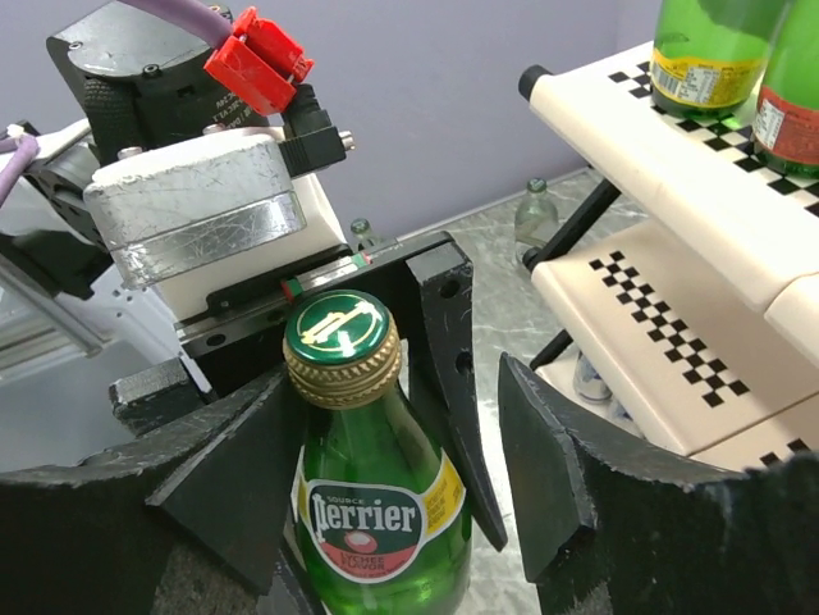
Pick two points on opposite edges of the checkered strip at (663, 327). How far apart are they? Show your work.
True span ≈ 17.5 cm
Endpoints: (599, 259), (727, 395)
Span in the image = √((727 − 599)² + (395 − 259)²) = 187 px
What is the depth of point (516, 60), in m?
0.797
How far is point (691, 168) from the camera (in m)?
0.292
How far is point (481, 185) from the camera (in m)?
0.954
